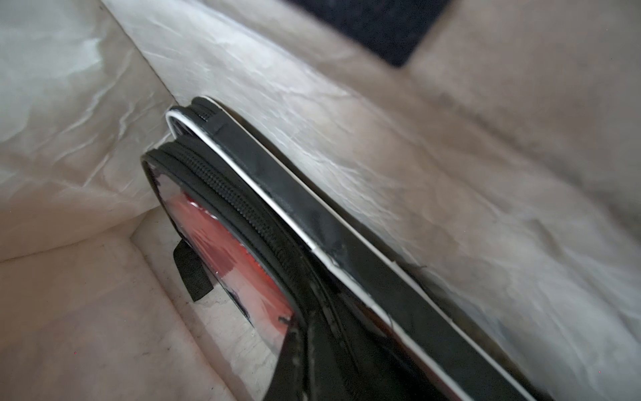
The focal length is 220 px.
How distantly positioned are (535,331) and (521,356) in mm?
20

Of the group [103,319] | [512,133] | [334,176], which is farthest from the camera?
[103,319]

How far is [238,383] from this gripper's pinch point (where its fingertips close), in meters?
0.16

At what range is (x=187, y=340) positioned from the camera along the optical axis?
19.3cm

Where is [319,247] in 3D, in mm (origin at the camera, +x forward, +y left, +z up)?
(80, -3, -16)

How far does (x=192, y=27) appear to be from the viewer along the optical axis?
0.07m

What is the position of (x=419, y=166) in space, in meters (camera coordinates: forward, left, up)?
(0.060, -0.029, 0.008)

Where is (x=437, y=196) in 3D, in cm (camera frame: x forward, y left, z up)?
(6.5, -3.7, 0.0)

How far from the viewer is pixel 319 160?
0.09 m

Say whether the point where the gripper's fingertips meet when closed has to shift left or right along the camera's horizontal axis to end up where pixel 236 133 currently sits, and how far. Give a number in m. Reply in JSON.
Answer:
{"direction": "left", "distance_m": 0.030}

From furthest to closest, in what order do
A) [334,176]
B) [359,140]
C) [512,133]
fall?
[334,176]
[359,140]
[512,133]

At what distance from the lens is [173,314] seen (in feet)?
0.64

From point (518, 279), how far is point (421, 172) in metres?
0.04

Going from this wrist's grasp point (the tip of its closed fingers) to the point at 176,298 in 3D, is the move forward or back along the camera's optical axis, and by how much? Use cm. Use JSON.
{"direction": "forward", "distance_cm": 10.4}

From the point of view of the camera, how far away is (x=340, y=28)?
48 mm

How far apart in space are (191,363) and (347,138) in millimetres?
218

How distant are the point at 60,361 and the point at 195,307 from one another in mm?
83

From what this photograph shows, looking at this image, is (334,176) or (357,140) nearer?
(357,140)

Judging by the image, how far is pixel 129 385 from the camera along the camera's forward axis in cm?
16.2

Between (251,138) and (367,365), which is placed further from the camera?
(251,138)

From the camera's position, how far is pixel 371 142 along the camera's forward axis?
6.4cm

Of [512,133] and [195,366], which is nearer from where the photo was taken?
[512,133]

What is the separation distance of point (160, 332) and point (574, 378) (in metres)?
0.24

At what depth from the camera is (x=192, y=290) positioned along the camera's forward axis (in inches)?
7.99

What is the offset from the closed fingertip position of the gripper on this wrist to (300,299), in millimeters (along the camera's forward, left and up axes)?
(-16, 4, 17)

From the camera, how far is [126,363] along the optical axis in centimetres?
16.6

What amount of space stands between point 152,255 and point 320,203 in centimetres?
19.3
